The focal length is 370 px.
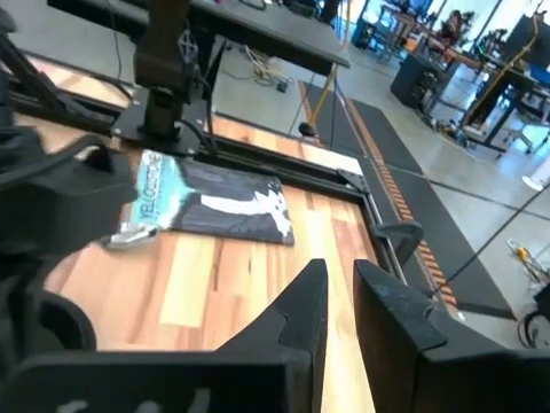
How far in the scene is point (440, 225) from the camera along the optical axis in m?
2.53

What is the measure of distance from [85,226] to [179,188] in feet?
1.13

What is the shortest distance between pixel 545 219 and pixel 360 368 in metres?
3.83

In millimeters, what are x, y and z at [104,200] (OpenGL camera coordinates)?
(-90, 3, -207)

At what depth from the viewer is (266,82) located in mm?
3589

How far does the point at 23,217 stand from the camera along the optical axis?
0.643 ft

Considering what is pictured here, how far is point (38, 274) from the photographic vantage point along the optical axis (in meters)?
0.23

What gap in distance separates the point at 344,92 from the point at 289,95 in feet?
3.39

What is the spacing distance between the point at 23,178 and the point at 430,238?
2.44 m

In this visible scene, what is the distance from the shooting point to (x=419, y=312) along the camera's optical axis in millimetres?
69

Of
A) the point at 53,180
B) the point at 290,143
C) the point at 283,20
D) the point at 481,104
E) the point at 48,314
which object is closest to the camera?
the point at 53,180

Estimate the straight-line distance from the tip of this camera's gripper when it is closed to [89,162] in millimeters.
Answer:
182

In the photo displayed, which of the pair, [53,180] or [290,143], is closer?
[53,180]

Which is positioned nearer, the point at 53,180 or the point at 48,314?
the point at 53,180

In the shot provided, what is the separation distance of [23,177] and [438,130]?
473.3 centimetres

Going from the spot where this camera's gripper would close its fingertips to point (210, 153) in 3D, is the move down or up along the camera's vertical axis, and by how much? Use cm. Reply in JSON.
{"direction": "up", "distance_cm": 10.7}

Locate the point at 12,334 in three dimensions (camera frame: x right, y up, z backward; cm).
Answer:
(-15.5, -7.6, -23.3)

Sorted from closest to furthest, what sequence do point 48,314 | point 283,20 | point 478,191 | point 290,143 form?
point 48,314 → point 290,143 → point 283,20 → point 478,191

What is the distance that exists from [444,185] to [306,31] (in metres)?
2.48

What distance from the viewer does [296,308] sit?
0.07m

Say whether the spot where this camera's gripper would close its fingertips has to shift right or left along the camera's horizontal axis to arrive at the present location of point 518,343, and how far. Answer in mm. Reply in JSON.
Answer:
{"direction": "right", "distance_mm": 1257}

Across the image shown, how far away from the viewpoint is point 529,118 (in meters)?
4.23

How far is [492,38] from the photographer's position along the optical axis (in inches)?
152.12

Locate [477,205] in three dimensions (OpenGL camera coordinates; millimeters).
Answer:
(1737, 5, -3027)

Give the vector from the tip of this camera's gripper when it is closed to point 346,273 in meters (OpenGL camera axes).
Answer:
(0.084, -0.078, -0.421)

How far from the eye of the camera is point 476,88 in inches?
173.08

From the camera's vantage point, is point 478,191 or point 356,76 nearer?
point 478,191
